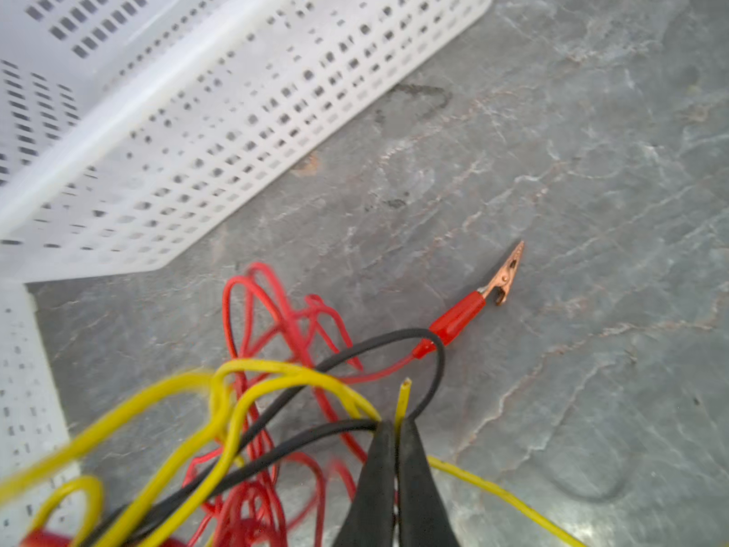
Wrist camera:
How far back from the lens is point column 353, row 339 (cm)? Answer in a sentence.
The distance from the camera to point column 353, row 339 is 17.3 centimetres.
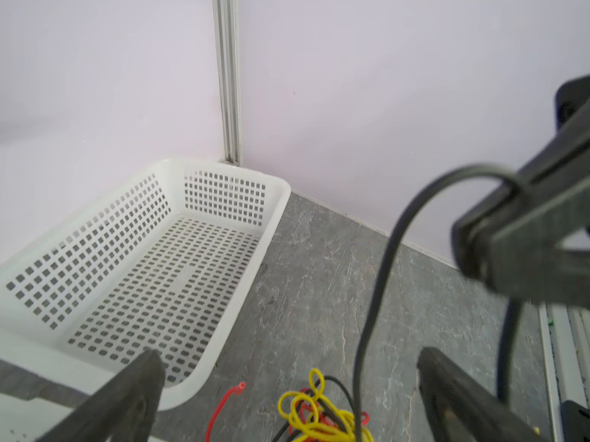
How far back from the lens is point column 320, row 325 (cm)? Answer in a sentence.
The distance from the camera to point column 320, row 325 is 37.4 centimetres.
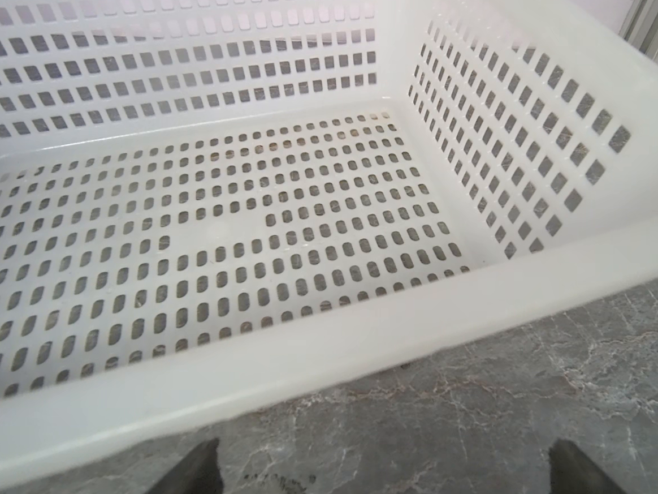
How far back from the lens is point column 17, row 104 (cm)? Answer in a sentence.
The distance from the camera to point column 17, row 104 is 27.4 centimetres.
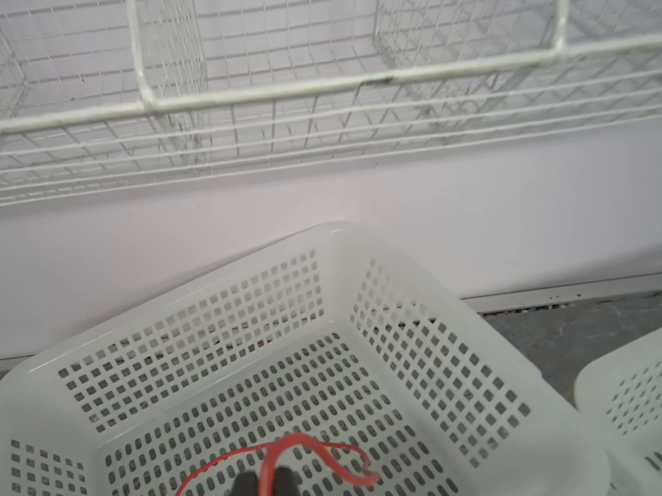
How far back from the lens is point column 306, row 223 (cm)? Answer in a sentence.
The distance from the camera to point column 306, row 223 is 37.3 centimetres.
